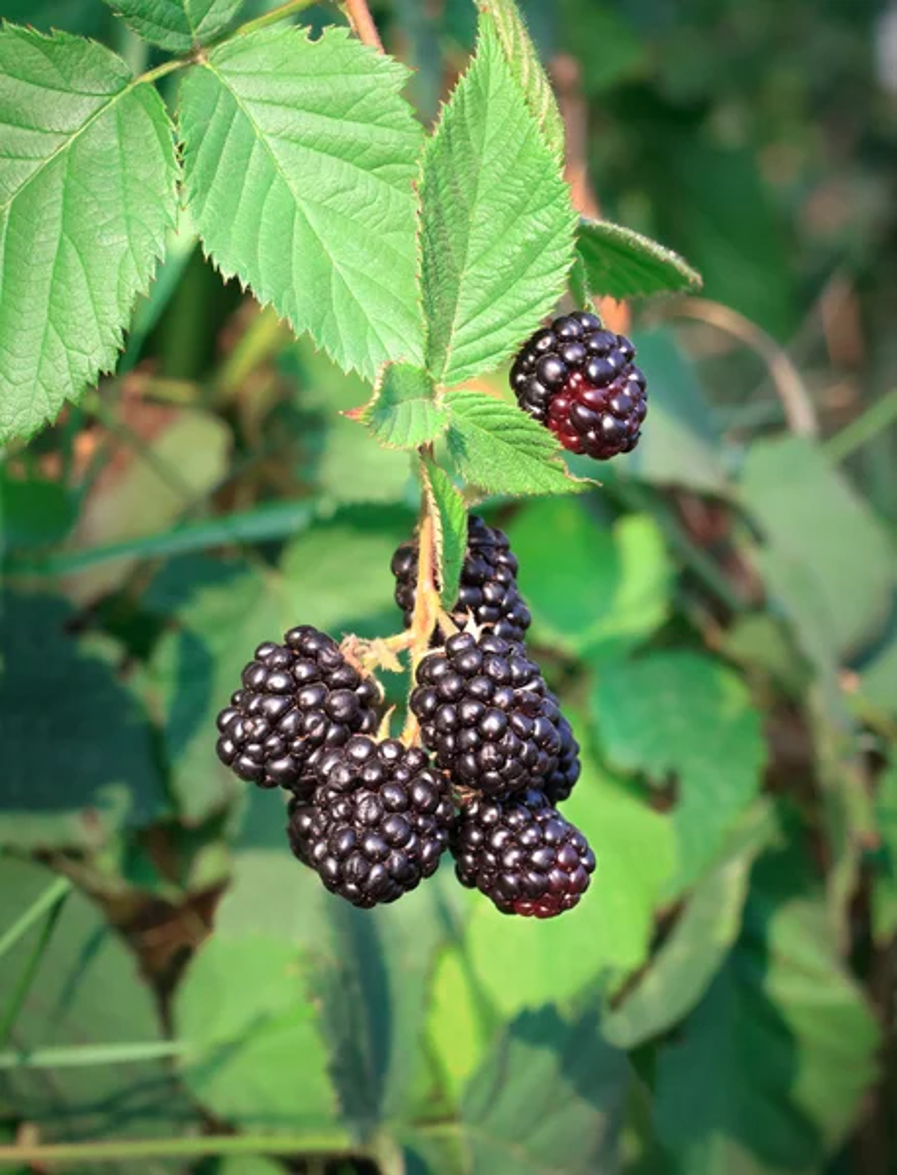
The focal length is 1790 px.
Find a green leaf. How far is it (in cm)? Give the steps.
Position in the image: (488, 222)
Opposite edges: (476, 375), (492, 22)
Span in pixels = sqrt((492 - 476)**2 + (375 - 22)**2) = 353 px
True span ~ 4.6 cm
Distance from the camera = focal length * true span / span in pixels = 1790 * 4.6 / 353 = 23.3 cm
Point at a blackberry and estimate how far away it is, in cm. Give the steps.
Position in the image: (294, 709)
Opposite edges: (236, 772), (343, 657)
Span in pixels = sqrt((343 - 236)**2 + (772 - 657)**2) = 157 px
True span ~ 2.1 cm
Distance from the camera = focal length * true span / span in pixels = 1790 * 2.1 / 157 = 23.9 cm
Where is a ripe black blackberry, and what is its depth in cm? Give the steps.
Position in the image: (373, 821)
Opposite edges: (331, 892), (416, 749)
Span in pixels = sqrt((416 - 331)**2 + (892 - 749)**2) = 166 px
True span ~ 2.1 cm
Distance from the camera = focal length * true span / span in pixels = 1790 * 2.1 / 166 = 22.6 cm
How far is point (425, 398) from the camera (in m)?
0.237
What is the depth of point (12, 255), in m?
0.246
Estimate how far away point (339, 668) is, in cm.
23.9
